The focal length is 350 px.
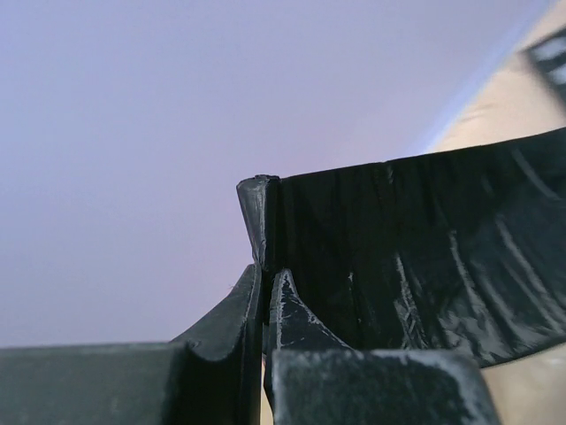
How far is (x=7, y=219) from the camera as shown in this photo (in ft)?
1.555

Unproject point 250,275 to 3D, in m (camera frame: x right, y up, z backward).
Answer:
(-0.014, -0.022, -0.128)

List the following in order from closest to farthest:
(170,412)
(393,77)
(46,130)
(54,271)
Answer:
1. (170,412)
2. (46,130)
3. (54,271)
4. (393,77)

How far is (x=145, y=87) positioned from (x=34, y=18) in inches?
5.29

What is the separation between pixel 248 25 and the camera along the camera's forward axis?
1.597ft

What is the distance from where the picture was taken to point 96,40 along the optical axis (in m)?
0.429

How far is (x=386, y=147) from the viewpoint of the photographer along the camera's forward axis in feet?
2.168

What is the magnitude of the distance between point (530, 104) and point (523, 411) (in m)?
0.453

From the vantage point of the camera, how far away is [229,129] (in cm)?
53.7

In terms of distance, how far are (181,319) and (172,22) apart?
1.623ft

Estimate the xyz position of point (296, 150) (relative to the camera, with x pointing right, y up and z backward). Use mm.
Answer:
(14, 112, -594)

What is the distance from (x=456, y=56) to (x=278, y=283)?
2.251 feet

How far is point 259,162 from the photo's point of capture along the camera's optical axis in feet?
1.899

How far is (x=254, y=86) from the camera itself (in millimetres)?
524

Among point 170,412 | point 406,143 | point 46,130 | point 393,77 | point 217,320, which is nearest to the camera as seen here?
point 170,412

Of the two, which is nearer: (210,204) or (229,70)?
(229,70)

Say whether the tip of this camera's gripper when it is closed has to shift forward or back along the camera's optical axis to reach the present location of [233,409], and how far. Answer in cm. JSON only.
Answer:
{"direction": "back", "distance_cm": 8.9}

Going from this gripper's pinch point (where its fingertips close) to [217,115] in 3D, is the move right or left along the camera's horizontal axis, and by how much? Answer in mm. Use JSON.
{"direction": "left", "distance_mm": 99}

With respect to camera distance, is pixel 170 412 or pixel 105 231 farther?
pixel 105 231

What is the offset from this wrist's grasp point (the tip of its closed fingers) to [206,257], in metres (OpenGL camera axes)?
(-0.138, -0.050, -0.467)

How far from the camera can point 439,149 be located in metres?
0.640

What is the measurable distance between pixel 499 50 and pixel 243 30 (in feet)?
1.642

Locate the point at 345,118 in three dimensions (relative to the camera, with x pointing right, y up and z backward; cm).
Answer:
(9.9, 17.0, -60.3)

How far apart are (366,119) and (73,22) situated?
45.6cm

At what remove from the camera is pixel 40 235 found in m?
0.498

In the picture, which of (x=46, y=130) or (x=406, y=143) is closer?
(x=46, y=130)

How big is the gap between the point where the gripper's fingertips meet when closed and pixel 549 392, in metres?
0.397
